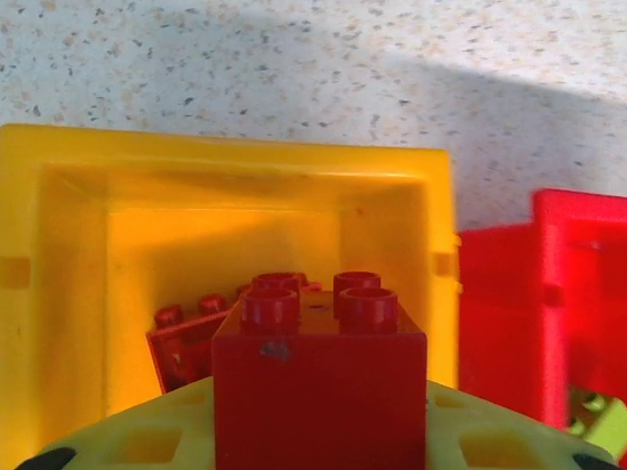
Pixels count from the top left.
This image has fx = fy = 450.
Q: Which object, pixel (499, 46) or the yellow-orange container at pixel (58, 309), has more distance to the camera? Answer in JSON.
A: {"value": "pixel (499, 46)"}
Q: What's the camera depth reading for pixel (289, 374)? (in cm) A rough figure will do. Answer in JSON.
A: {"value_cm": 6}
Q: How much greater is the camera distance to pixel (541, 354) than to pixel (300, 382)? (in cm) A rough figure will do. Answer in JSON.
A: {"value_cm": 8}
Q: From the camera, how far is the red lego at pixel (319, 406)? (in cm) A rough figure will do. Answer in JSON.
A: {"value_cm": 6}
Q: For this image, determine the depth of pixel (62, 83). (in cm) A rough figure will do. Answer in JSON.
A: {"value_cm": 18}
